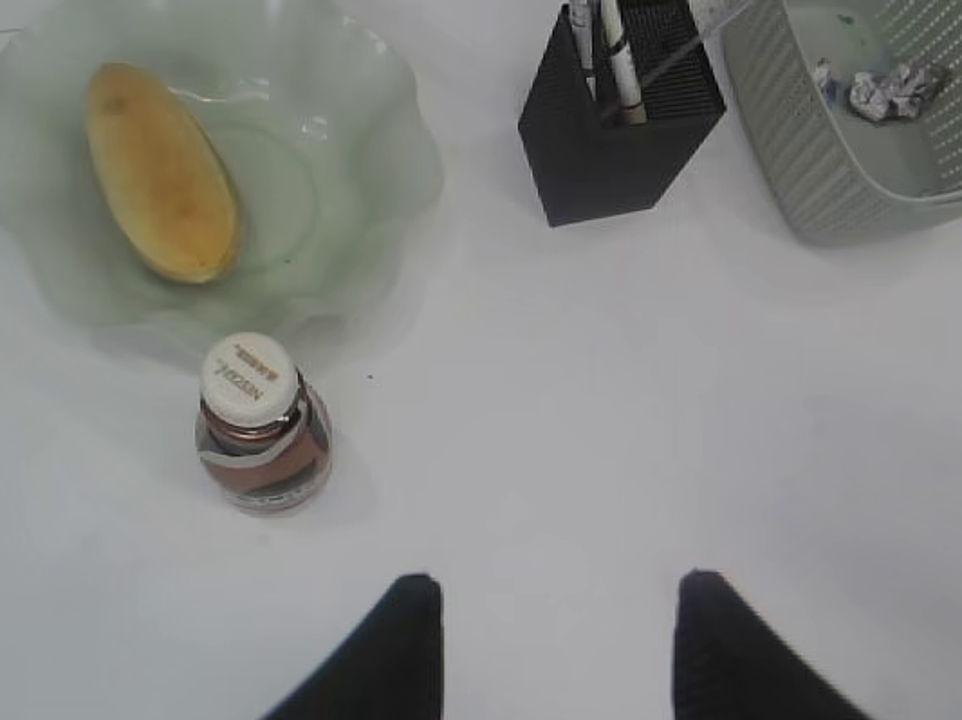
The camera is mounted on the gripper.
Operator: is the pen holder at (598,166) on the gripper's right side
Robot: yes
Operator: Where is the bread left-right relative to the gripper fingers, and how far, in mm?
Robot: left: 184 millimeters
Operator: Question for the scene: gripper goes 200 millimeters ahead in its facing direction — is the pen holder still beyond it?
Robot: yes
Operator: Measure how far the pen holder sits above or below the gripper's centerline in the wrist view. (in mm)
Robot: up: 20 millimeters
